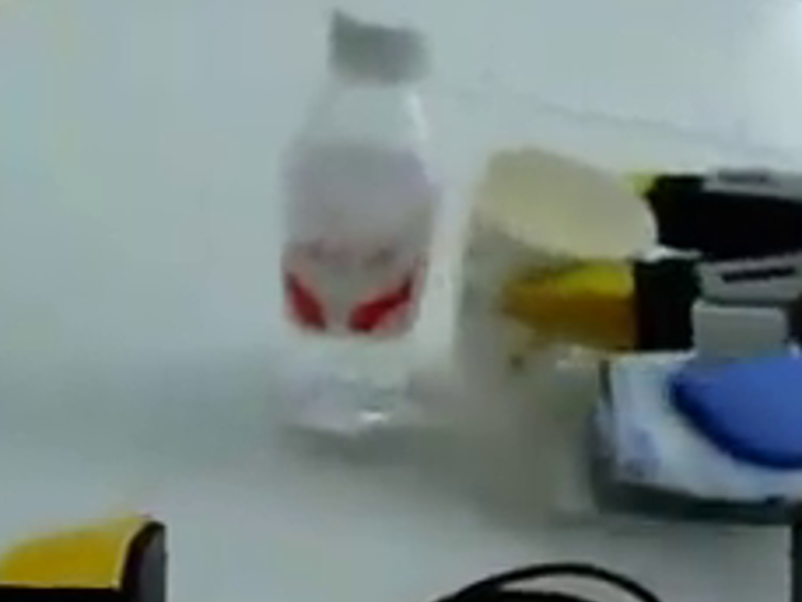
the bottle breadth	5.1 centimeters
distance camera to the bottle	23.4 centimeters
